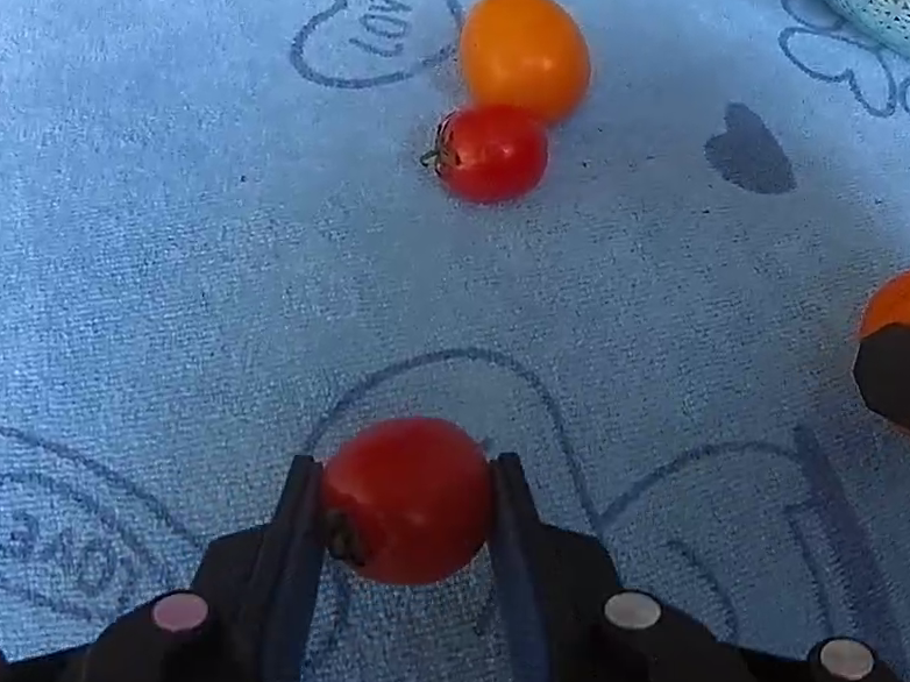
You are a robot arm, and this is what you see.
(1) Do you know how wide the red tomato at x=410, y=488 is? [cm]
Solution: I'd say 2.6 centimetres.
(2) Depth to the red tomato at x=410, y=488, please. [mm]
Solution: Estimated at 105 millimetres.
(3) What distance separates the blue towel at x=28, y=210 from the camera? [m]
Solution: Close to 0.174 metres.
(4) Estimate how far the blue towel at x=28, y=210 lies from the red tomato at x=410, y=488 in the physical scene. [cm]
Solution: The distance is about 13.4 centimetres.
